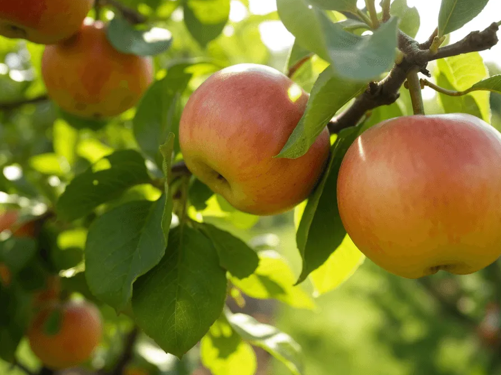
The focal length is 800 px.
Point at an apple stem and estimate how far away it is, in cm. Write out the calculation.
Location: (415, 93)
Edges: (411, 70), (420, 114)
Span in the image = √((420 − 411)² + (114 − 70)²) = 45 px
Actual span ≈ 1.9 cm
Distance from the camera = focal length × actual span / span in the image = 800 × 1.9 / 45 = 33.8 cm
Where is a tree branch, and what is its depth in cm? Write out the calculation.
Location: (407, 66)
Edges: (328, 123), (496, 23)
Span in the image = √((496 − 328)² + (123 − 23)²) = 196 px
Actual span ≈ 8.2 cm
Distance from the camera = focal length × actual span / span in the image = 800 × 8.2 / 196 = 33.5 cm
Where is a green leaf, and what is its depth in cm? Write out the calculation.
Location: (323, 211)
Edges: (300, 282), (346, 129)
Span in the image = √((346 − 300)² + (282 − 129)²) = 160 px
Actual span ≈ 7.4 cm
Distance from the camera = focal length × actual span / span in the image = 800 × 7.4 / 160 = 37.0 cm
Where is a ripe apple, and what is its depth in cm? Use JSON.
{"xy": [431, 195], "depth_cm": 31.3}
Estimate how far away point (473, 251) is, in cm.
32.1
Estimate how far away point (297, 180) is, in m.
0.349
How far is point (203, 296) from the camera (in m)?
0.350
